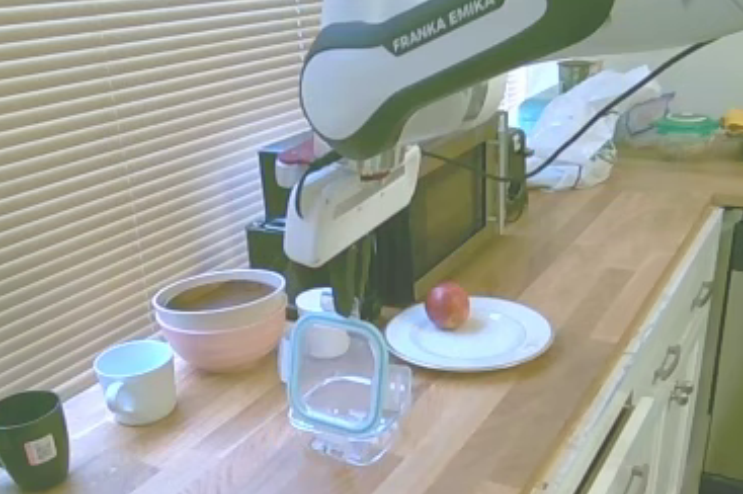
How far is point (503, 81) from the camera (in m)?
0.639
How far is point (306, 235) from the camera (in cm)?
71.2
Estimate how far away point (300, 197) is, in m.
0.692
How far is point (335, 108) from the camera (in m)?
0.573
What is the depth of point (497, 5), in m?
0.480
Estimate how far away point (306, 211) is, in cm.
70.3
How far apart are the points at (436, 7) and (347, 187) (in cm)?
23.7
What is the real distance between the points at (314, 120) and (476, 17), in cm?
15.1
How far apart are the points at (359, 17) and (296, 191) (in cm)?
15.0
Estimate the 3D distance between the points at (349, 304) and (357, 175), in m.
0.155
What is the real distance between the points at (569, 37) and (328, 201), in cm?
28.6
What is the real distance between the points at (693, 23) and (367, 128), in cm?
21.9
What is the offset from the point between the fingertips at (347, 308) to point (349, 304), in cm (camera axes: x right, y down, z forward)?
0.2, -0.3, -1.7
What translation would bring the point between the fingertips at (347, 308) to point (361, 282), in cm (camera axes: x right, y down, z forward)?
1.5, -2.7, -1.9
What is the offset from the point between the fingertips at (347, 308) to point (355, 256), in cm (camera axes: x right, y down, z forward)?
0.9, -5.0, -5.4
